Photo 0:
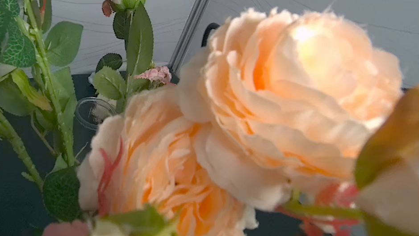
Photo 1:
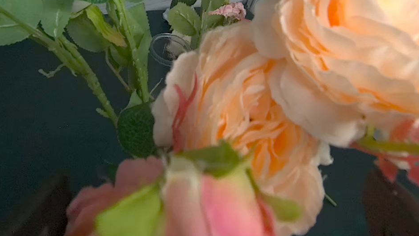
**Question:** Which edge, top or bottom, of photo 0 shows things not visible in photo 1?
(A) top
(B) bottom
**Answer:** (A) top

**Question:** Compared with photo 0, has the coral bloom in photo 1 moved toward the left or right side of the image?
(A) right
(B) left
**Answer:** (A) right

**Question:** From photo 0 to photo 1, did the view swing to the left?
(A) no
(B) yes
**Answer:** (B) yes

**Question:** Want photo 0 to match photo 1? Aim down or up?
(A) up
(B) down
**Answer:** (B) down

